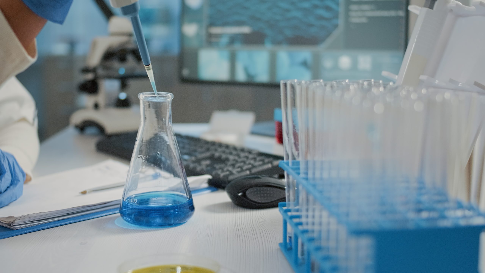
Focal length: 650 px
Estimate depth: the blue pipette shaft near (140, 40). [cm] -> I'd say 78.5 centimetres.
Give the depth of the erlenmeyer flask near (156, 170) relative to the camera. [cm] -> 78.5 centimetres.
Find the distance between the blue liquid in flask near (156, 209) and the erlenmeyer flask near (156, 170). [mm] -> Close to 50 millimetres.
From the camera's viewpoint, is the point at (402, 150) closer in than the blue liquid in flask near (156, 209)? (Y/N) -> Y
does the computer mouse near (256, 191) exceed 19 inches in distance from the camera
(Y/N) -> Y
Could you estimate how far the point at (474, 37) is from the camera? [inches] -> The depth is 30.0 inches.
